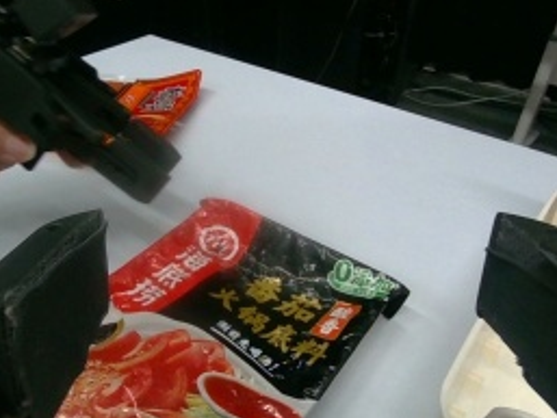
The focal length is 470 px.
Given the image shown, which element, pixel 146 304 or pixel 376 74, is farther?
pixel 376 74

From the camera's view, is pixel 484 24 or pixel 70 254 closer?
pixel 70 254

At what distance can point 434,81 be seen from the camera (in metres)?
2.24

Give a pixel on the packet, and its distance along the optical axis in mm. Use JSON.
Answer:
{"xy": [222, 325], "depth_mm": 259}

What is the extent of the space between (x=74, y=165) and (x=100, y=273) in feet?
0.69

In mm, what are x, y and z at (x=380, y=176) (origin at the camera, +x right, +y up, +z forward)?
(89, 29, 423)

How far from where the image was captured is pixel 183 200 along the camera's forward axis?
38.6 centimetres

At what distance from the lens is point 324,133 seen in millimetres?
486

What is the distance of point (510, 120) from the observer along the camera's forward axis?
194.0cm

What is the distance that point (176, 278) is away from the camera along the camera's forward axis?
28.3cm

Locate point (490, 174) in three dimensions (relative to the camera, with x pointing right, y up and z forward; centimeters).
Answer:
(18.8, 3.1, 43.2)

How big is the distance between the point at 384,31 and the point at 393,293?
5.655 feet

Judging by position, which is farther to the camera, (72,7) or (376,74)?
(376,74)

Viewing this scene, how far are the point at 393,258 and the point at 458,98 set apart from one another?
1.95 metres

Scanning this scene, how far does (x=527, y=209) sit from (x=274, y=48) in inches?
51.64

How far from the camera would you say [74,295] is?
0.08m

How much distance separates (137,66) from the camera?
2.045ft

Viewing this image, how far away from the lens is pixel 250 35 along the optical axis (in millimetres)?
1622
